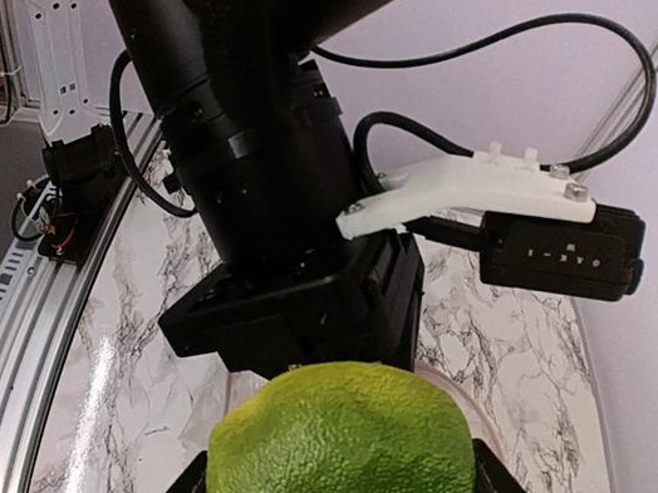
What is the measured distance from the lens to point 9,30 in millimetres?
516

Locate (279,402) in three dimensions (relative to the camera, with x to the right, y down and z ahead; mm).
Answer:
(-9, 29, 77)

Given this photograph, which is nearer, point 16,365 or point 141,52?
point 141,52

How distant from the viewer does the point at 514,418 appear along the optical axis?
0.488 meters

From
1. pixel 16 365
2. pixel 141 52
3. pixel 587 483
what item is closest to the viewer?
pixel 141 52

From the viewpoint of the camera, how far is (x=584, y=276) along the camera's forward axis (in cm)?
11.2

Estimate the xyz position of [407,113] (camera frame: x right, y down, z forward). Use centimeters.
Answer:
(12.5, -21.2, 66.3)

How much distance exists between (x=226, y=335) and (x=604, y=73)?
73.9cm

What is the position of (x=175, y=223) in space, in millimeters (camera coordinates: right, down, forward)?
(-206, -31, 555)

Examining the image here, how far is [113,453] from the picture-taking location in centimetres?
36.1

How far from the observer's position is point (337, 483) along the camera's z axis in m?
0.065

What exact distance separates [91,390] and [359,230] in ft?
1.340

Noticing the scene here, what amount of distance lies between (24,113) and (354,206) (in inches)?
30.55

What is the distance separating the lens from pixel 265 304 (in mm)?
107

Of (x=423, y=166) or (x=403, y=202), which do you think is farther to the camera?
(x=423, y=166)

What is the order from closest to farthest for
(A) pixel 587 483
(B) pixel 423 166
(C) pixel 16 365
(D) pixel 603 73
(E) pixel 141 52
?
1. (E) pixel 141 52
2. (B) pixel 423 166
3. (C) pixel 16 365
4. (A) pixel 587 483
5. (D) pixel 603 73

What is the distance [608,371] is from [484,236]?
60.3 centimetres

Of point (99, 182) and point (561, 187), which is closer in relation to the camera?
point (561, 187)

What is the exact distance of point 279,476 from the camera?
0.066 m

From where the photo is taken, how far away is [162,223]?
0.550 meters

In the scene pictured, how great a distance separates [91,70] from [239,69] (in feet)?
2.205

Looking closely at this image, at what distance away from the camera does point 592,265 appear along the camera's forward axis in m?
0.110

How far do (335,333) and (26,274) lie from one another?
0.511m
